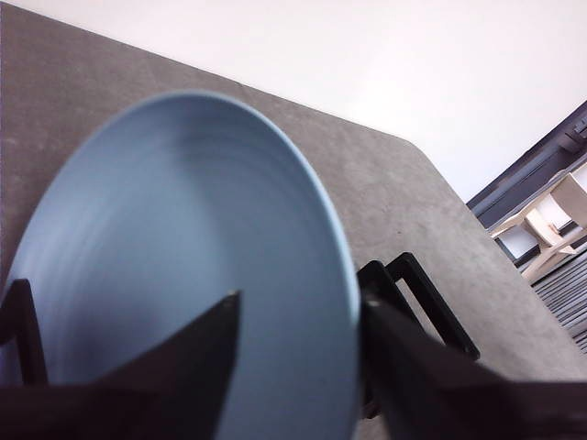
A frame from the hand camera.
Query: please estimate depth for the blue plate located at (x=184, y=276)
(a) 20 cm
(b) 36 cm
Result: (a) 20 cm
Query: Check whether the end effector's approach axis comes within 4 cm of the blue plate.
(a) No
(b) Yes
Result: (a) No
